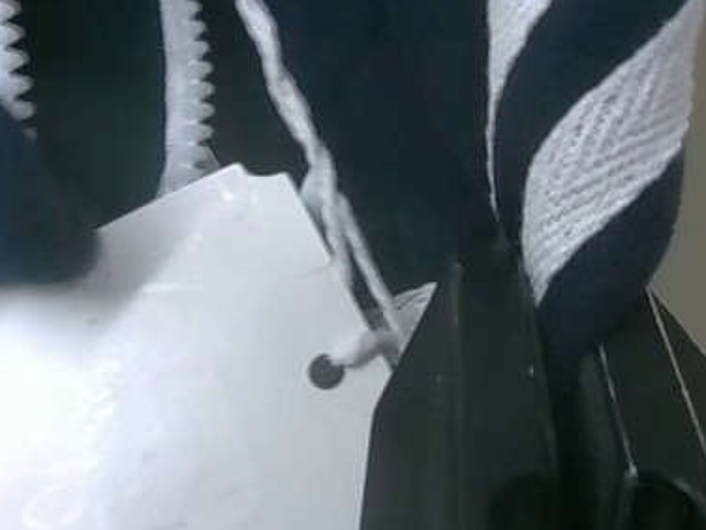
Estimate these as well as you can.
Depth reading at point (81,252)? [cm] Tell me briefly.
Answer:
Roughly 11.2 centimeters.
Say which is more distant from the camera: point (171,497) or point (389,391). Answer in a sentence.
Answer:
Point (171,497) is the farther one.
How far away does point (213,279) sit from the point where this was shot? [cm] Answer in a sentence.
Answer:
It's 10.6 centimeters away.
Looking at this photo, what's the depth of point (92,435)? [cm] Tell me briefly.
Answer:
About 10.8 centimeters from the camera.
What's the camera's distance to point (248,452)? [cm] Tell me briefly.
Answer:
10.0 centimeters from the camera.
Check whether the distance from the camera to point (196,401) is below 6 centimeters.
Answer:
No
